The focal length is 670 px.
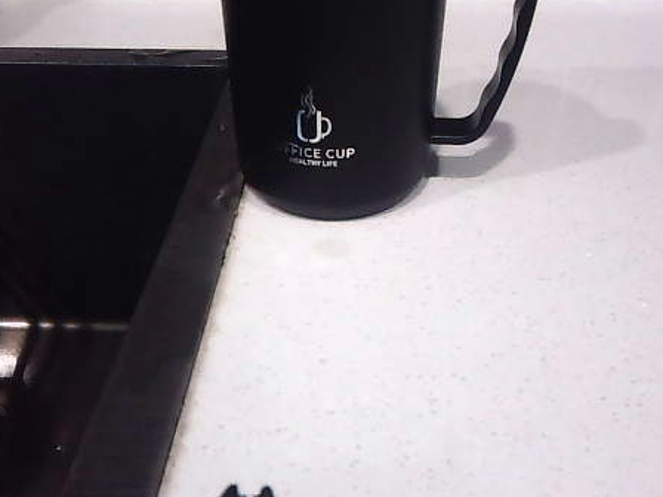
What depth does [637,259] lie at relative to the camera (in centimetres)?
25.2

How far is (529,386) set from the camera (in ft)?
0.672

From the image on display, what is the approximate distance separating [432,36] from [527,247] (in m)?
0.087

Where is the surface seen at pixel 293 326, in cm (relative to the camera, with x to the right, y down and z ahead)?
(-1.3, 2.6, 22.6)

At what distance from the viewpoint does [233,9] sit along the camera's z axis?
0.238 meters

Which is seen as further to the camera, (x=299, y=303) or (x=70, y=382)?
(x=70, y=382)

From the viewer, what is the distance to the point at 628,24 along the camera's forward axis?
1.465 ft

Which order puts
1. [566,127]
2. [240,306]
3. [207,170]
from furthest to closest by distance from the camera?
[566,127] → [207,170] → [240,306]

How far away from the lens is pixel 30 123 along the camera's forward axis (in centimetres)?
41.2

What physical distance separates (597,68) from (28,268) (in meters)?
0.396

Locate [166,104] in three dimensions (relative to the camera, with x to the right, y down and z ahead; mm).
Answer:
(-98, -86, 400)

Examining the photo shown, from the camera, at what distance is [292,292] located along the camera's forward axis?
240mm

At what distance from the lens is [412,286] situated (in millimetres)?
242

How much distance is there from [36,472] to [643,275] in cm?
36.1

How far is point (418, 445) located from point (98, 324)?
0.373 m

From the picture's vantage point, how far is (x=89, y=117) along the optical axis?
408 millimetres

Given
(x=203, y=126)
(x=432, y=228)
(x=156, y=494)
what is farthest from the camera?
(x=203, y=126)

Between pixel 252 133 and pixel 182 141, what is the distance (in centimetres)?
16.2

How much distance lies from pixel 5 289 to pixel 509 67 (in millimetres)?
395

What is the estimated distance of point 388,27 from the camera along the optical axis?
229 mm

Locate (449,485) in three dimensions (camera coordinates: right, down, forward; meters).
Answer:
(0.031, 0.063, 0.178)

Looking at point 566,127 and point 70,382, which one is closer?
point 566,127

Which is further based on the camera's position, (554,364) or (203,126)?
(203,126)
